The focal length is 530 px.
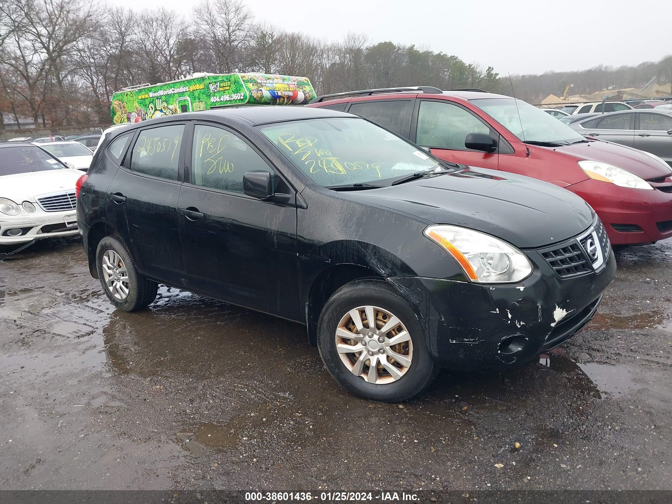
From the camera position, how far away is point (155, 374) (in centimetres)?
378

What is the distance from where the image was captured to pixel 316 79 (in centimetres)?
5147

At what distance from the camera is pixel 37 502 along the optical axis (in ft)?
8.34

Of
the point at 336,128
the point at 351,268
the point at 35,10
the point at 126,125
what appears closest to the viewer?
the point at 351,268

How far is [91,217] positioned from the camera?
5.01 m

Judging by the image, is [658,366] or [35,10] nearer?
[658,366]

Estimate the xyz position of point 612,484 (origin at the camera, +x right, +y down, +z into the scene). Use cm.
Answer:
(123, 104, 238)

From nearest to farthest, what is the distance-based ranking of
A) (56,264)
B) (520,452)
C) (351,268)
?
(520,452) < (351,268) < (56,264)

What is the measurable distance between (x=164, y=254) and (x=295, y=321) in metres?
1.40

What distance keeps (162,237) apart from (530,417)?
3.00 meters

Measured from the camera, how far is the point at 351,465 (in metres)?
2.64

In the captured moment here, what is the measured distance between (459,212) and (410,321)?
67cm

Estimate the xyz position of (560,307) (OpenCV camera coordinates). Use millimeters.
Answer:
(1193, 294, 2832)

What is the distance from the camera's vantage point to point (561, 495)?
235 cm

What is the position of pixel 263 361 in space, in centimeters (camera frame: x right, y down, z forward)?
(-52, 79, 387)

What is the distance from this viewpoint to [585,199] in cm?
528

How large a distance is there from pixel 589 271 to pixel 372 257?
124 centimetres

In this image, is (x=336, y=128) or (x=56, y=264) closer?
(x=336, y=128)

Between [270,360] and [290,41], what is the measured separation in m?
48.1

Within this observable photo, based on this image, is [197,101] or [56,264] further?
[197,101]

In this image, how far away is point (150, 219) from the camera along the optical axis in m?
4.35

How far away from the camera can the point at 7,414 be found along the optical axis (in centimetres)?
338

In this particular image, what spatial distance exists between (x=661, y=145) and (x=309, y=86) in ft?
31.5
